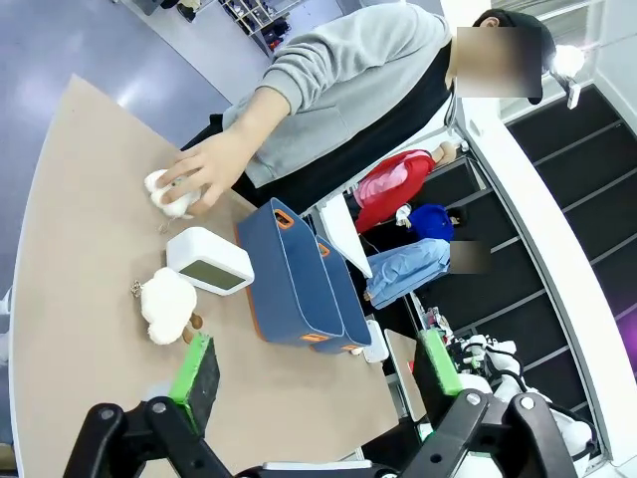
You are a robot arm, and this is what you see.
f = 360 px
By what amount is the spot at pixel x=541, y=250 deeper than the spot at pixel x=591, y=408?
94.6 cm
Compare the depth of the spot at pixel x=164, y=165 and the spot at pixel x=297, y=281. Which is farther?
The spot at pixel x=297, y=281
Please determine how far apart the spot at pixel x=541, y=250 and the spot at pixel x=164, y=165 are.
460.0 cm
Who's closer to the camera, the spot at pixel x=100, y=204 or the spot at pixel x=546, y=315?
The spot at pixel x=100, y=204
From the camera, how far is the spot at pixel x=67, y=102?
38.3 cm
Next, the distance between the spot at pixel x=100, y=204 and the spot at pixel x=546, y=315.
466.4 cm
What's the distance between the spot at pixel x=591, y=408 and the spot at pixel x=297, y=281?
432.2 cm
